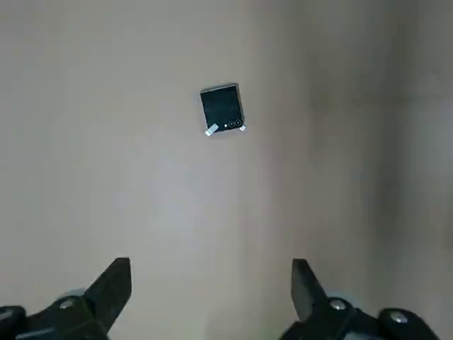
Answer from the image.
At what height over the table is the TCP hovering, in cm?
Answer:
41.8
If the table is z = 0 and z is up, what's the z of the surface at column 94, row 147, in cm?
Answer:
0.0
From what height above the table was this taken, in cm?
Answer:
56.1
